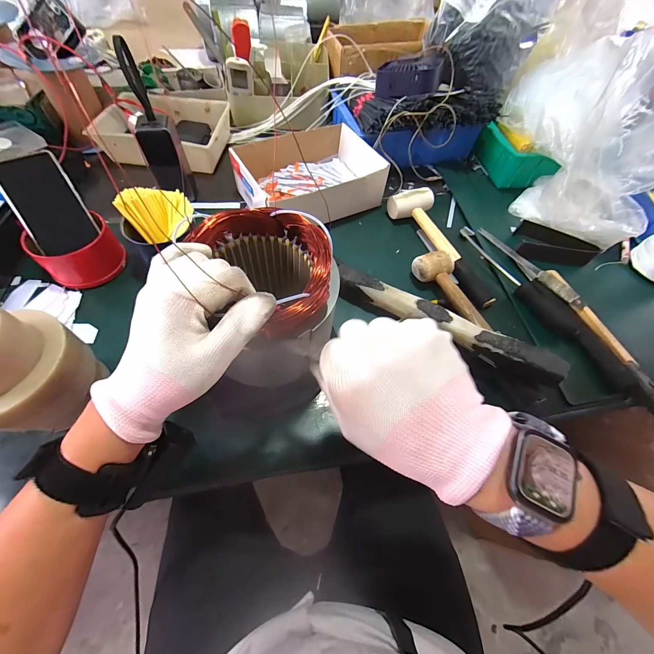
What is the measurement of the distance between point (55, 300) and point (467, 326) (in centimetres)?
58.4

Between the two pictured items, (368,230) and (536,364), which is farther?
(368,230)

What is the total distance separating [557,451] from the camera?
6.41 inches

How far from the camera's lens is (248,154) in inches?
21.88

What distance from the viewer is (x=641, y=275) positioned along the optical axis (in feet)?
1.724

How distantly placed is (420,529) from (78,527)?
18.13 inches

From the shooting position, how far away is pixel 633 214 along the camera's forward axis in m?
0.517

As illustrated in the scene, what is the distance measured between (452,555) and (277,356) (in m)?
0.428

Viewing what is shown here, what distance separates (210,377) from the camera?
20.6 cm

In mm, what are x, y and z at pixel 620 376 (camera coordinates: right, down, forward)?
(413, 70, 405)

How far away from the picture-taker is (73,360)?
29.2 centimetres

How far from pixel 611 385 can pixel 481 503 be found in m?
0.389

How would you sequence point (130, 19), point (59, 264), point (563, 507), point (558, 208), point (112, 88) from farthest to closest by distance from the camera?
1. point (130, 19)
2. point (112, 88)
3. point (558, 208)
4. point (59, 264)
5. point (563, 507)

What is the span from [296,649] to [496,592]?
1.023 m

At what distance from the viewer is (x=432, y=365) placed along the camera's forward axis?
0.175 metres

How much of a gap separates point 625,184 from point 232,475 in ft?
2.571

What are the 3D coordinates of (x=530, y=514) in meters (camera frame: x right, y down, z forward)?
(0.107, 0.099, 0.152)

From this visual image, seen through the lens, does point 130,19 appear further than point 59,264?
Yes

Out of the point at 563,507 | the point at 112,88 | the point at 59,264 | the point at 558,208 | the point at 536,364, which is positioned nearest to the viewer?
the point at 563,507

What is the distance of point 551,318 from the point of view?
43.9 cm

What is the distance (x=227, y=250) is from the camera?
30.5 cm

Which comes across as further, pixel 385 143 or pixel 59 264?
pixel 385 143

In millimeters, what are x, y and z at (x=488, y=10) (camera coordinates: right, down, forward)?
(299, -587, 533)
